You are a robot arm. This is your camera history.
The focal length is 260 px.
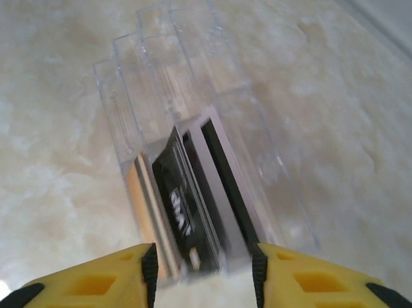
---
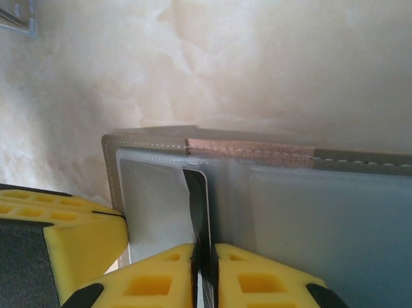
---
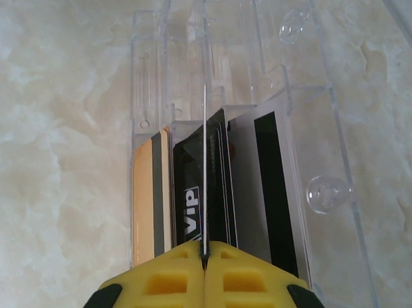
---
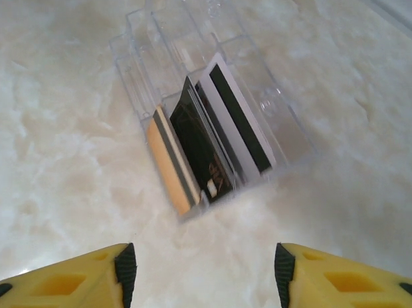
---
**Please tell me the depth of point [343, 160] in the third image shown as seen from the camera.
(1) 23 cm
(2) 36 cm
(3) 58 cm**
1

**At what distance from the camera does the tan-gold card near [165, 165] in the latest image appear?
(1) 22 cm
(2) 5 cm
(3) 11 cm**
1

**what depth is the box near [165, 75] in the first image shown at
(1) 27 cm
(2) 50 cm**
1

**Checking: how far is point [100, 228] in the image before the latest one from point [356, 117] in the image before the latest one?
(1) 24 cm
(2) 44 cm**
1

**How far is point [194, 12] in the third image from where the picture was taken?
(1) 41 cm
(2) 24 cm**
2

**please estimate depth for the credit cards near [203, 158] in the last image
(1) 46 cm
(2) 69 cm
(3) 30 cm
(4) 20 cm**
4

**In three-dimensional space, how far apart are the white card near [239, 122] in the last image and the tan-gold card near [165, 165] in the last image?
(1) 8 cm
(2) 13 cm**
1

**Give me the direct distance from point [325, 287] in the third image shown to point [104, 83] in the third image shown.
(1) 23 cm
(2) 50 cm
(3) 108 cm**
1

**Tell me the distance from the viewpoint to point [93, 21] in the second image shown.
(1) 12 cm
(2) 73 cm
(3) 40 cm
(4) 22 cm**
1

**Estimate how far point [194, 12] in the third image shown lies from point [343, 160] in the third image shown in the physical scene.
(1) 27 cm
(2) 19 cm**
2

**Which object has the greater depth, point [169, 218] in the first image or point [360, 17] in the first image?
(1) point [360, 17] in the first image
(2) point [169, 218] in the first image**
1

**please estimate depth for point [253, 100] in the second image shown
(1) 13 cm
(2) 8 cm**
2

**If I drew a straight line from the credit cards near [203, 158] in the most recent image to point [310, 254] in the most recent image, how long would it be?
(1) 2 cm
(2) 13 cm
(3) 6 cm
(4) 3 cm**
2

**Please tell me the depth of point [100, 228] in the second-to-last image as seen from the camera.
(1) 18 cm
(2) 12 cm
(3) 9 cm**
1

